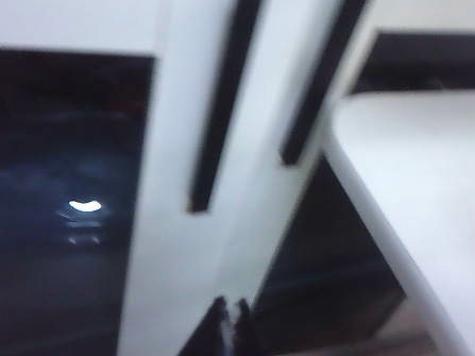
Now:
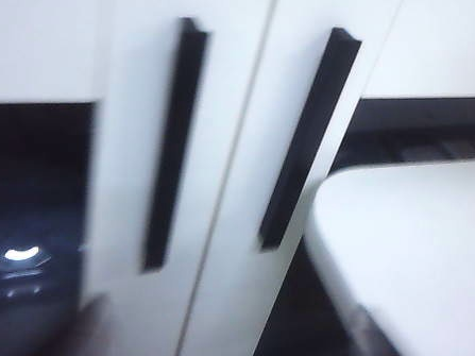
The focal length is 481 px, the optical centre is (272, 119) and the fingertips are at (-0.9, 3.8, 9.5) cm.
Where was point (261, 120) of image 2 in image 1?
[289, 50]
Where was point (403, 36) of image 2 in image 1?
out of view
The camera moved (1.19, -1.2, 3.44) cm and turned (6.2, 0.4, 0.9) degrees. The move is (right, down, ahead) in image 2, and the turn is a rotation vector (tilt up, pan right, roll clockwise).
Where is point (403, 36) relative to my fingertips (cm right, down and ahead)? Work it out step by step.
Same point in image 1: out of view, so can't triangulate
Estimated depth ~ 25.5 cm
Right of the camera = (x - centre x) * depth / focal length = (403 - 272) * 25.5 / 481 = 6.9 cm
Down from the camera = (y - centre y) * depth / focal length = (36 - 119) * 25.5 / 481 = -4.4 cm
Offset = (right, down, depth) - fingertips = (6.9, -4.4, 25.5) - (-0.9, 3.8, 9.5) = (7.8, -8.2, 16.0) cm
Is that point where the fingertips would close? no
